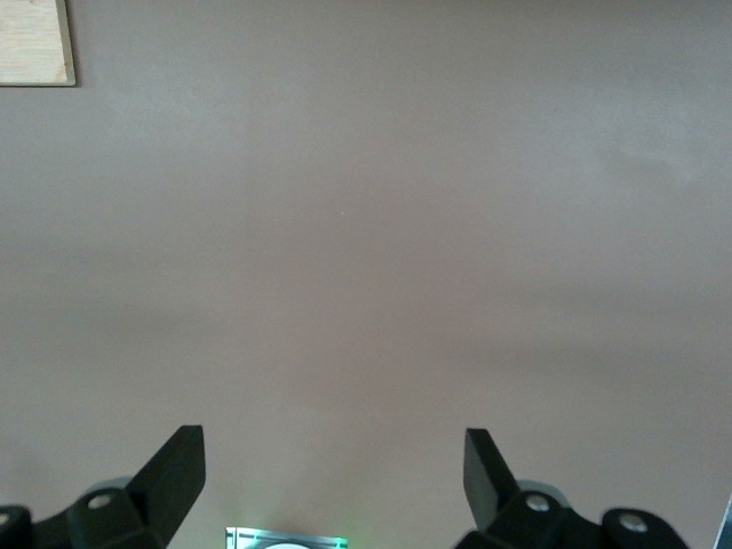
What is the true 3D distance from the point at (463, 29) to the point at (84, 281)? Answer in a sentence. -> They're about 60.5 centimeters apart.
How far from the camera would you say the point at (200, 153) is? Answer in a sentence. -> Its depth is about 57.2 centimeters.
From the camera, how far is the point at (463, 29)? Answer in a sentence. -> The camera is 52.8 centimeters from the point at (463, 29).
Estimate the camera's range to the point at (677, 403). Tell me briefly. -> Approximately 63.3 centimeters.
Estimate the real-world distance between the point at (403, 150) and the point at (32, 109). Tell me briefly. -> Straight line: 48.0 centimeters.
